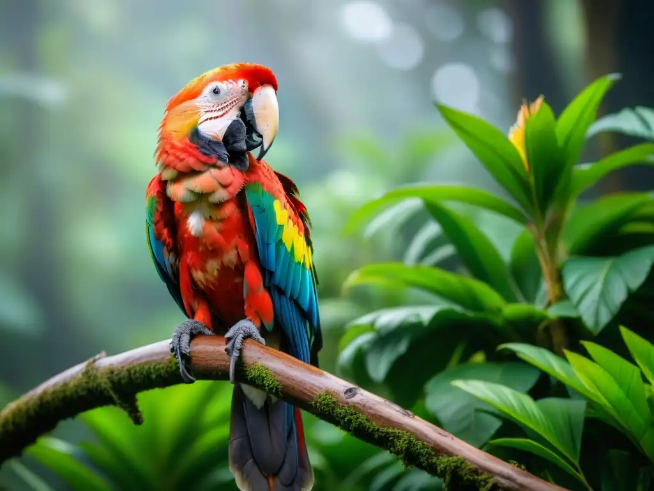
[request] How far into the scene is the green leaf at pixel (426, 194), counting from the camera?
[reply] 95.4 cm
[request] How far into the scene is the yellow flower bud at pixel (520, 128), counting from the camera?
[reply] 96.1 cm
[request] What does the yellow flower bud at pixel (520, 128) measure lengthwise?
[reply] 9.2 cm
